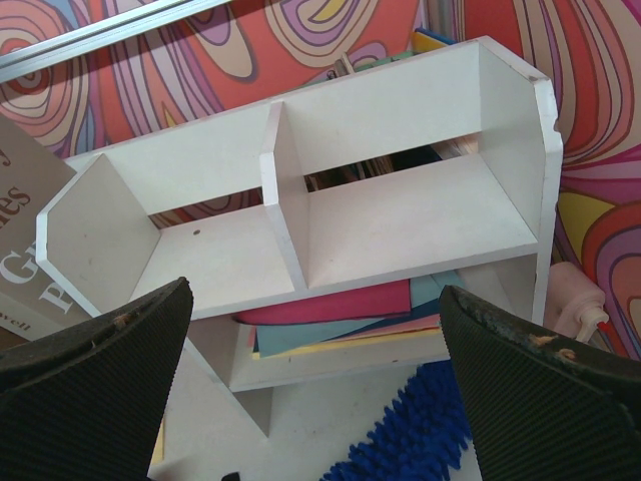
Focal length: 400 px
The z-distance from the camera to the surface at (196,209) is 73.2 cm.
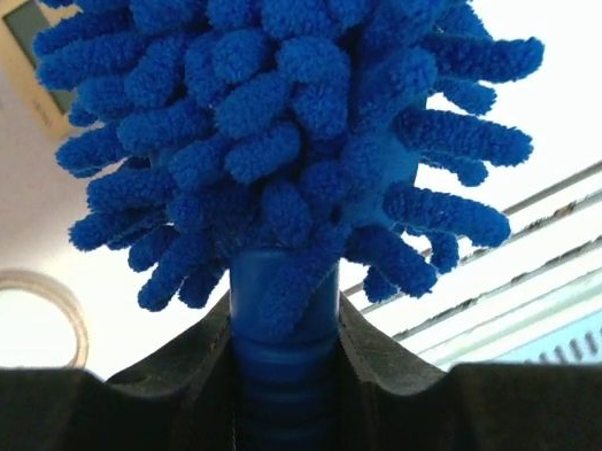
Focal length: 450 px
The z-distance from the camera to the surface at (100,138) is 9.3 cm.
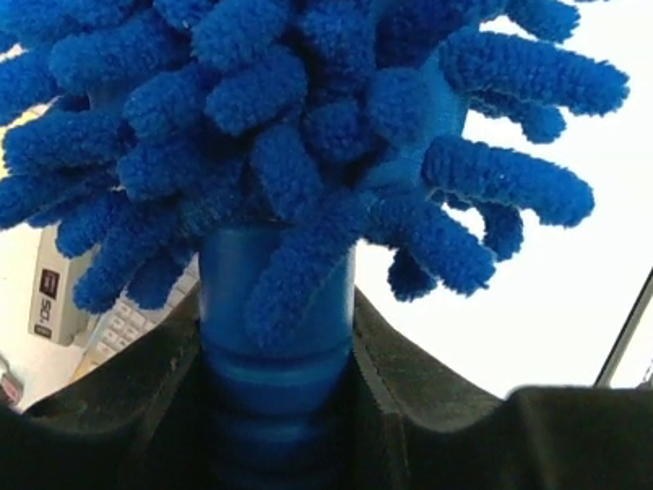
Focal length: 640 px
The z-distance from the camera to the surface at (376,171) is 8.1 cm.
